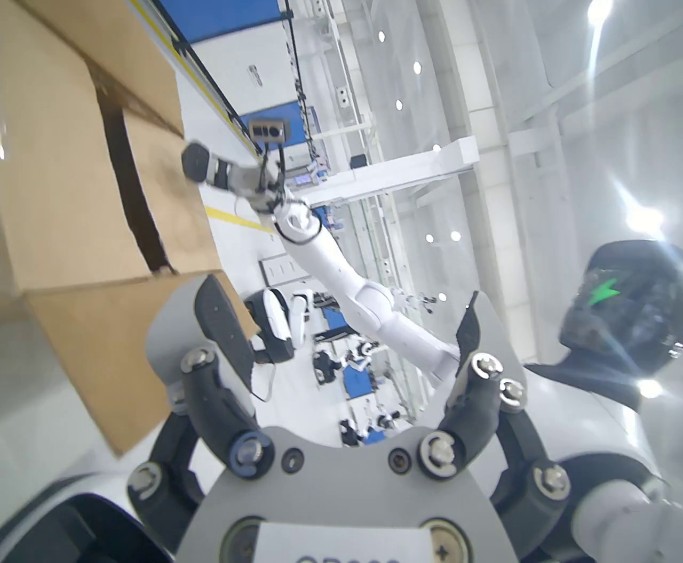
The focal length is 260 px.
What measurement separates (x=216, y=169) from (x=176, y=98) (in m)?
0.14

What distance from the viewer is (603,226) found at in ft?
10.88

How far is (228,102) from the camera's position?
10.541ft

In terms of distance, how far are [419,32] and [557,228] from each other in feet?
14.37

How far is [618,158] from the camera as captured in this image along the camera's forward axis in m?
2.86

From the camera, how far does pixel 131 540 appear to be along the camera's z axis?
1.698 ft

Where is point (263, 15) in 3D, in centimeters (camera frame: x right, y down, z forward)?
(-78.3, -241.4, 214.1)

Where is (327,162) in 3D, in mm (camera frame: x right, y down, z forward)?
(-498, -2835, 6004)

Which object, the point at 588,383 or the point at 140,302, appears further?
the point at 588,383

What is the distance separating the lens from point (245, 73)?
2.80 metres

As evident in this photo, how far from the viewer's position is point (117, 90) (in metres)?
0.28

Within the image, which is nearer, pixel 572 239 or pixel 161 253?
pixel 161 253

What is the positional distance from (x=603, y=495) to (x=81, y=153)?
2.069 feet

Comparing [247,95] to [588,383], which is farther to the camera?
[247,95]

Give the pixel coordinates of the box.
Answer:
(63, 186)

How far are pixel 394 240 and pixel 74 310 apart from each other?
6681 millimetres

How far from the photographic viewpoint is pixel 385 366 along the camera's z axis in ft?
21.51

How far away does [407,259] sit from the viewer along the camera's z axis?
258.32 inches
